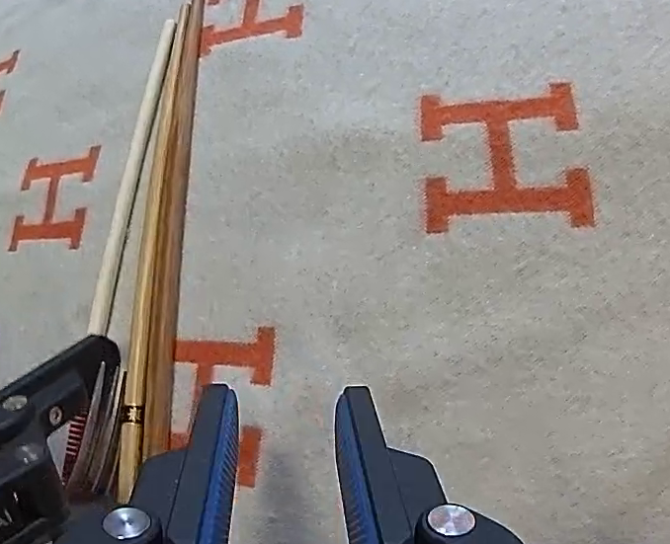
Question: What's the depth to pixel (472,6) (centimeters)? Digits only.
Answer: 18.2

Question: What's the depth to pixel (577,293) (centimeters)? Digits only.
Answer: 14.3

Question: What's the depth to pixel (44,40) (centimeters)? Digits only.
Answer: 27.8

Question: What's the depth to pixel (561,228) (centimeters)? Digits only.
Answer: 15.0

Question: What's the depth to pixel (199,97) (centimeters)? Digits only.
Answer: 21.4

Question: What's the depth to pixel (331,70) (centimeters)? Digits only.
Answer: 19.4

